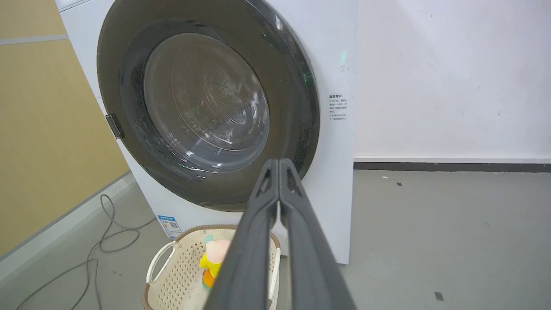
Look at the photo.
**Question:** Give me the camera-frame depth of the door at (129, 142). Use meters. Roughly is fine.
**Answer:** Somewhere near 0.52 meters.

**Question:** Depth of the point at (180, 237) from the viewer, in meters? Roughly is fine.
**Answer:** 0.59 meters.

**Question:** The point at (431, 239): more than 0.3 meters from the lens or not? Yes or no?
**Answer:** Yes

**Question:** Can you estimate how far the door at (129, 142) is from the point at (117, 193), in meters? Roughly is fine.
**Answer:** About 0.84 meters, straight-line.

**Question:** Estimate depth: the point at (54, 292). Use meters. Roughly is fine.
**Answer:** Its depth is about 0.65 meters.

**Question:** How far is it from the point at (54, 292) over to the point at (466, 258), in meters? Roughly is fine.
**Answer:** Somewhere around 1.29 meters.

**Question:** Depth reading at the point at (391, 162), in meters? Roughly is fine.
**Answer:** 0.94 meters, roughly.

